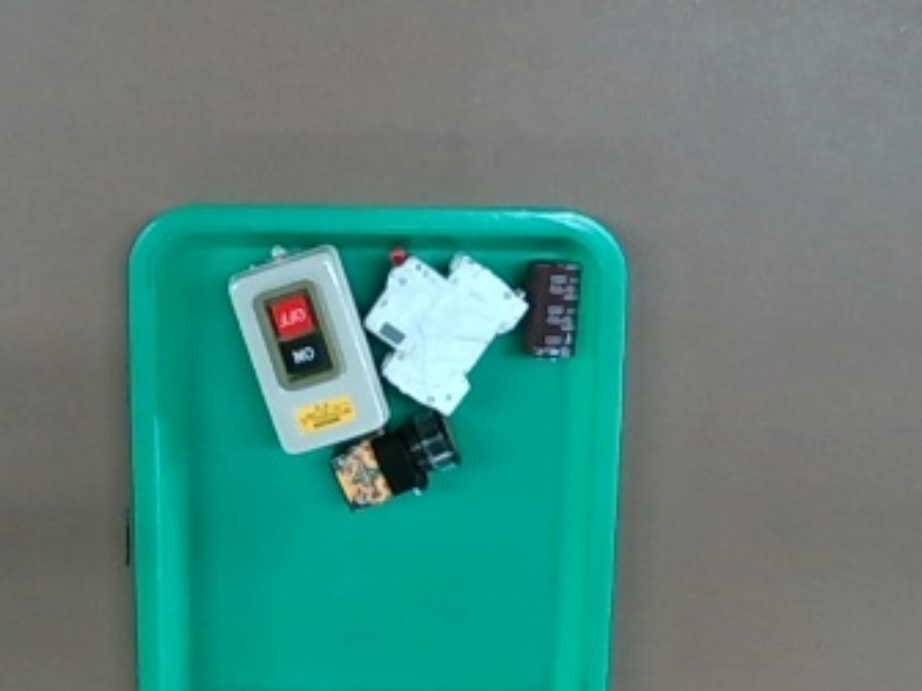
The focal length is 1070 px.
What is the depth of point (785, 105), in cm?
56.6
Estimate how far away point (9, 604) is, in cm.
62.2
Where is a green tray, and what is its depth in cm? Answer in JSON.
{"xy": [419, 640], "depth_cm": 62.1}
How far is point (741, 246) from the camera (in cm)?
57.9
